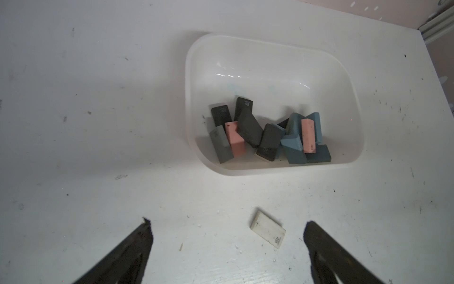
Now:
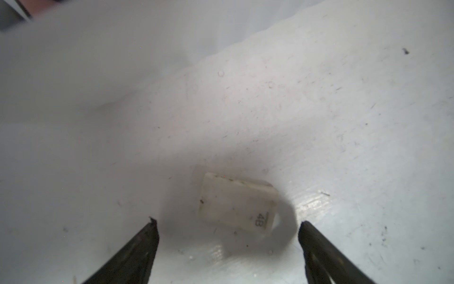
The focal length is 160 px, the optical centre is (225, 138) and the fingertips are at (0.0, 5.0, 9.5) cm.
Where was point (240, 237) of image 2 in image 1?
[264, 248]
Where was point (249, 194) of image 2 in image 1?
[275, 227]
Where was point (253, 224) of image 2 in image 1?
[274, 241]
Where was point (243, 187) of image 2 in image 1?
[273, 223]
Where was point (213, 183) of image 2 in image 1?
[263, 216]
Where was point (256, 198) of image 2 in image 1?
[277, 229]
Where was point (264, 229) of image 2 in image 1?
[277, 245]
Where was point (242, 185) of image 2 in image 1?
[273, 222]
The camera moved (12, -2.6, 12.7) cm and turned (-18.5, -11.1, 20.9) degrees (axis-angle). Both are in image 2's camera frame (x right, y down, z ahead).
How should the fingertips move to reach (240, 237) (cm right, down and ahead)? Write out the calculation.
Match in image 1: (264, 248)
Lens distortion: small
Without the rotation = (264, 248) rotated by (18.5, 11.1, -20.9) degrees = (317, 166)
Disparity in x = 317 − 240 = 77 px
Pixels from centre = 317 − 225 = 92 px
Depth = (focal length × move right − pixels from centre × move ahead) ÷ disparity = (160 × 12 − 92 × 12.7) ÷ 77 = (1920 − 1168.4) ÷ 77 = 751.6 ÷ 77 = 9.8 cm
Right of the camera ≈ 0.9 cm
Down from the camera ≈ 5.6 cm
From the fingertips = (right, down, depth) − fingertips = (0.9, 5.6, 9.8) − (0.0, 5.0, 9.5) = (0.9, 0.6, 0.3) cm
Between the fingers? yes
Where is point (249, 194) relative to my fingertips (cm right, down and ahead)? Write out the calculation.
Match in image 1: (275, 227)
Lens distortion: small
Without the rotation = (275, 227) rotated by (18.5, 11.1, -20.9) degrees = (324, 146)
Disparity in x = 324 − 249 = 75 px
Pixels from centre = 324 − 225 = 99 px
Depth = (focal length × move right − pixels from centre × move ahead) ÷ disparity = (160 × 12 − 99 × 12.7) ÷ 75 = (1920 − 1257.3) ÷ 75 = 662.7 ÷ 75 = 8.8 cm
Right of the camera ≈ 1.3 cm
Down from the camera ≈ 2.9 cm
From the fingertips = (right, down, depth) − fingertips = (1.3, 2.9, 8.8) − (0.0, 5.0, 9.5) = (1.3, -2.1, -0.7) cm
Between the fingers? no
